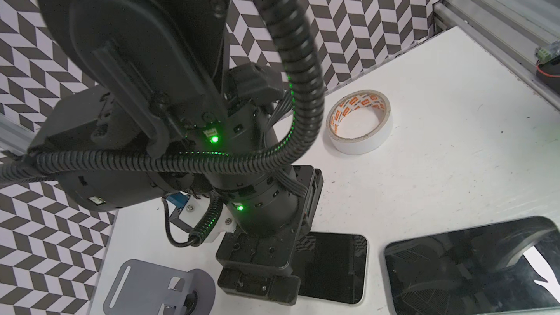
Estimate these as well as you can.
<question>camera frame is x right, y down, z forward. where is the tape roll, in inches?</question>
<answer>(3.6, -4.2, 14.4)</answer>
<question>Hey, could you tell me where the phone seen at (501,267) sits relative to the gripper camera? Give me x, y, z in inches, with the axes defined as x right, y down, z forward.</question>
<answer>(6.6, 2.7, 8.8)</answer>
